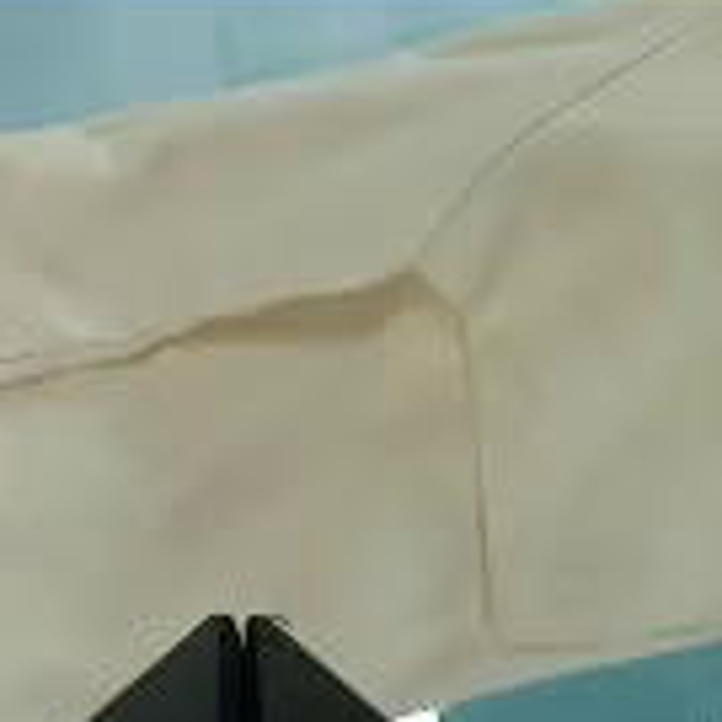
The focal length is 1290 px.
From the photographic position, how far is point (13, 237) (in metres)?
0.334

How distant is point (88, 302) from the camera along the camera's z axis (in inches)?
13.59

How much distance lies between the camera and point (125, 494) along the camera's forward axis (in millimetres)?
346

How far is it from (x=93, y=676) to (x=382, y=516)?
11.0cm

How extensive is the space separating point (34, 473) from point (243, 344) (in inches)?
3.10

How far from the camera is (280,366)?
1.271 feet

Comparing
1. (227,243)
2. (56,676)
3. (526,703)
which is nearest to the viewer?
(56,676)

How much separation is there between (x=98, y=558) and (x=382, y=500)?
10.1 cm

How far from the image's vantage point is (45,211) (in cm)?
34.1

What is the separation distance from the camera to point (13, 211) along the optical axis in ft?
1.097

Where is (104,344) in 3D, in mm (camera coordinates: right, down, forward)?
(-69, -5, 345)

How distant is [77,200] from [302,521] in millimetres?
115

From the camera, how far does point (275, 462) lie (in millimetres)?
381

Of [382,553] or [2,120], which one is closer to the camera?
[2,120]

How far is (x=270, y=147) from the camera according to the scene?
39.4 cm

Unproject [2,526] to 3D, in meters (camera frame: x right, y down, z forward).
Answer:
(-0.091, 0.042, 0.320)

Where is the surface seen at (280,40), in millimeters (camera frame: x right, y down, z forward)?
(-25, -99, 405)

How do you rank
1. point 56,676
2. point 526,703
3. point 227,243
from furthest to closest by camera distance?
point 526,703, point 227,243, point 56,676

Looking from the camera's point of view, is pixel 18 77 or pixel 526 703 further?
pixel 526 703

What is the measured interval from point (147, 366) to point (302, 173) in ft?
0.276

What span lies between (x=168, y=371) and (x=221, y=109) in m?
0.081

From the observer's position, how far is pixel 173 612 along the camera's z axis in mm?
352

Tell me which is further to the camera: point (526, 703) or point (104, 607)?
point (526, 703)
